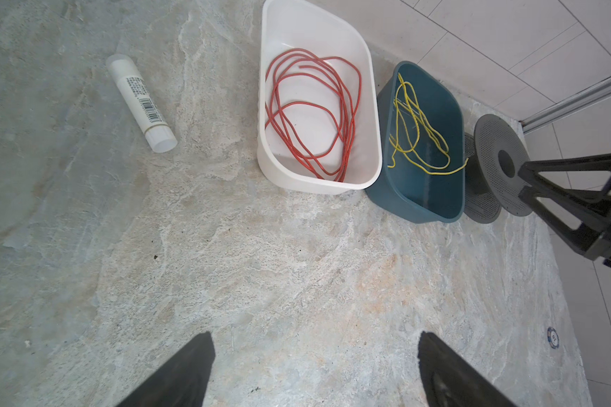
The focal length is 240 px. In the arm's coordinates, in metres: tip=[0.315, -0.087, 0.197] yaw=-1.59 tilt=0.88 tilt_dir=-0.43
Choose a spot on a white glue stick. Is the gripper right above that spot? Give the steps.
White glue stick: at (140, 105)
Going straight down, the gripper lands at: (235, 312)
Error right in the image ≈ -0.116 m
Error up in the image ≈ 0.188 m
Image right, in the arm's axes = (cos(yaw), sin(yaw)) = (cos(-1.59), sin(-1.59)) = (-0.019, -1.000)
Image up, in the arm's axes = (-sin(yaw), cos(yaw)) = (1.000, -0.019)
Move = error right × image right + error up × image up = -0.116 × (-0.019, -1.000) + 0.188 × (1.000, -0.019) = (0.190, 0.112) m
New position = tip + move = (0.315, -0.087) + (0.190, 0.112) = (0.505, 0.025) m
Length of the move = √(0.190² + 0.112²) = 0.221 m
Lined up (within 0.02 m)? 0.221 ≥ 0.02, so no
